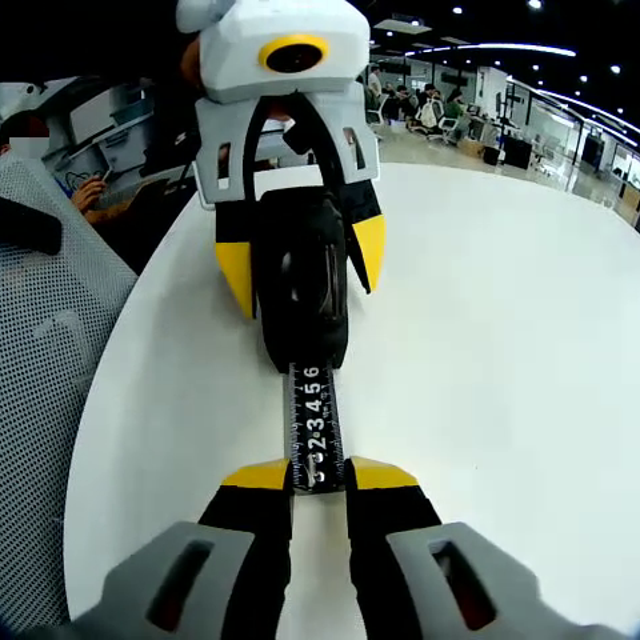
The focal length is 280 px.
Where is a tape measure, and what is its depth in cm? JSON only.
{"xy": [315, 423], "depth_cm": 12.9}
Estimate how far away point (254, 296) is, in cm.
16.3
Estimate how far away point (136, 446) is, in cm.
13.1
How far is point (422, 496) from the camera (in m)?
0.073
